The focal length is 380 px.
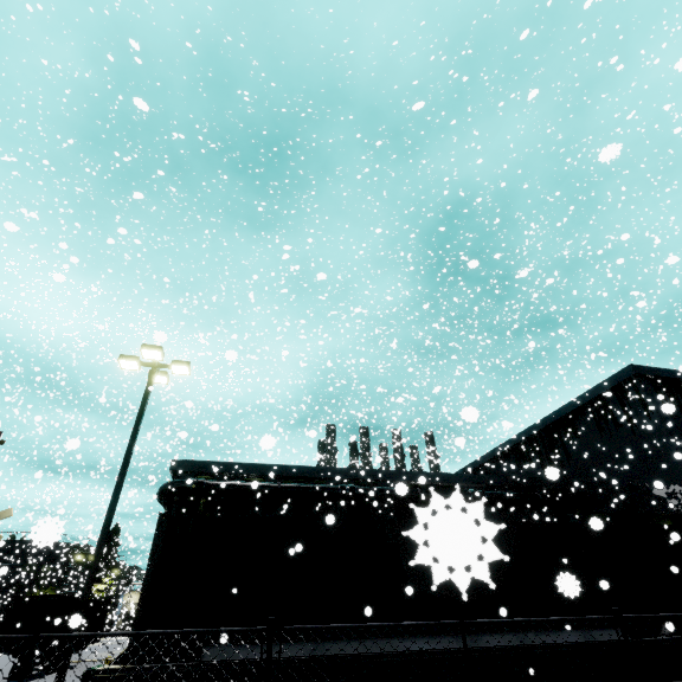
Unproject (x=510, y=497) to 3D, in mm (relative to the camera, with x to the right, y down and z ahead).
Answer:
(12710, 11792, 28973)

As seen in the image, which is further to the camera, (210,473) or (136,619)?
(210,473)

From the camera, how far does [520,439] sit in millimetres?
36538

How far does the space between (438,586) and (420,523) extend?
34.7 ft

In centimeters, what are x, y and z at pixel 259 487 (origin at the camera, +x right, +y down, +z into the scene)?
(-535, 955, 2495)

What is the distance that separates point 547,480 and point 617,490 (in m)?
4.71

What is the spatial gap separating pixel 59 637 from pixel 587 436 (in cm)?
3559

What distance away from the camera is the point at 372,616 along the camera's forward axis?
8.68 metres

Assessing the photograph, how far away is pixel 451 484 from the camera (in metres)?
29.6

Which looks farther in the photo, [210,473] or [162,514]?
[210,473]

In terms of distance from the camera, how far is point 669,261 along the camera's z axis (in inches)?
289

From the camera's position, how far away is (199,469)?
25235 mm

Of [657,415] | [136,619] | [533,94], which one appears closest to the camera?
[533,94]

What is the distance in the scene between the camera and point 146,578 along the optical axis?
26.4 ft

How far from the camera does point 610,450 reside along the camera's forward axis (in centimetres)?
2880

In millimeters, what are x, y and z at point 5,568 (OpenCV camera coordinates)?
(-6380, 4322, 7234)

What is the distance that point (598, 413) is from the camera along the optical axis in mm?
29997

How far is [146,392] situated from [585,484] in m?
32.8

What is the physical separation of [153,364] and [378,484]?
65.5ft

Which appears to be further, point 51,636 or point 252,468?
point 252,468

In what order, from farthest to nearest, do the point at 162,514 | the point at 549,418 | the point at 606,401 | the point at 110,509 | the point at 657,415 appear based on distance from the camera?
1. the point at 549,418
2. the point at 606,401
3. the point at 657,415
4. the point at 110,509
5. the point at 162,514

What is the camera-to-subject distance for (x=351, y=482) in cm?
2800

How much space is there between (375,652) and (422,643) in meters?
1.10
